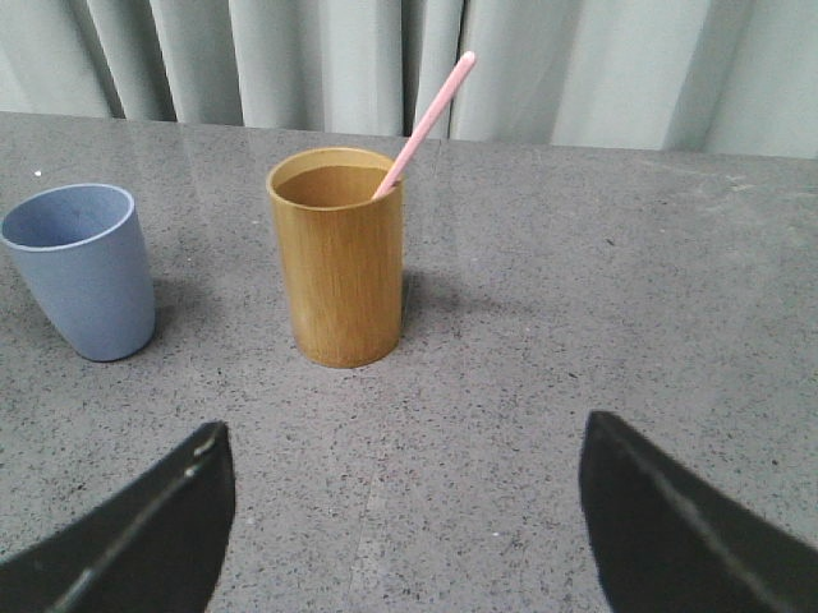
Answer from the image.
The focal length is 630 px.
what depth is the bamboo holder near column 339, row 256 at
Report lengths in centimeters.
36.9 centimeters
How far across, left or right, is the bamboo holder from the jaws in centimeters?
4.3 centimeters to the left
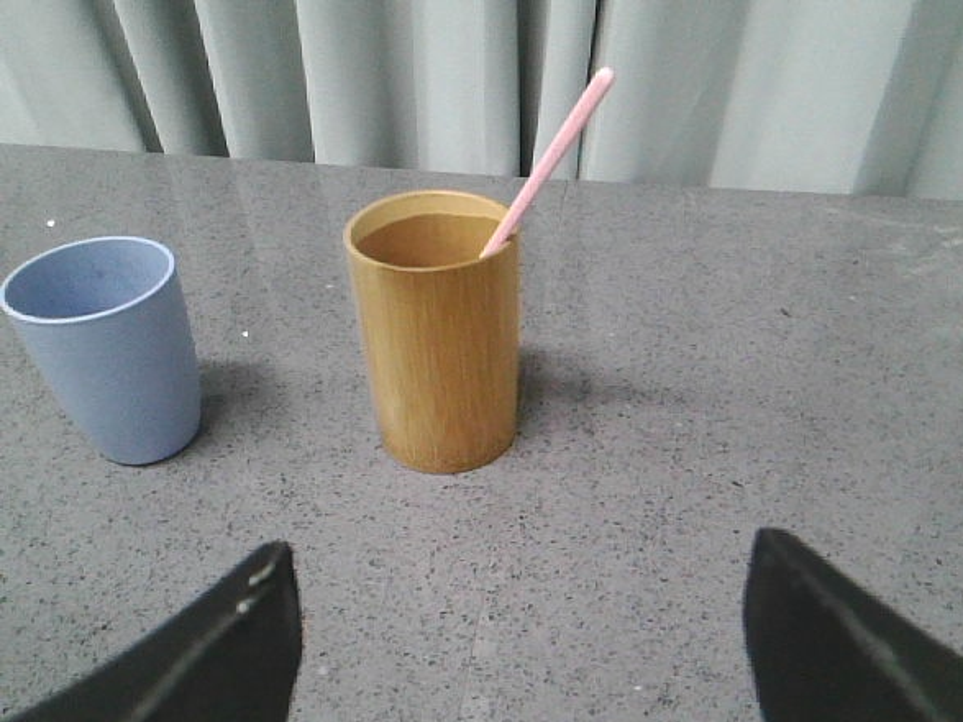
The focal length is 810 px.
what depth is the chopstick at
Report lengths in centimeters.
33.7 centimeters
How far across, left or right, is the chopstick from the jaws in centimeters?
0.8 centimeters to the right
